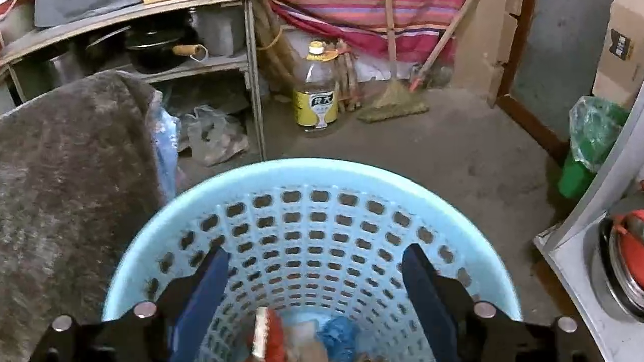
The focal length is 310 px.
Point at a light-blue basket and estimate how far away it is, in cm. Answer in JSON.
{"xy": [316, 236], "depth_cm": 28.7}
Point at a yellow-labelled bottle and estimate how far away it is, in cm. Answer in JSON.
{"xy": [316, 79], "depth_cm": 103.0}
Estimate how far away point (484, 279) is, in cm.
17.9
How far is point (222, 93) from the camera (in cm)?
99.1
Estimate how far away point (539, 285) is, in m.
0.659
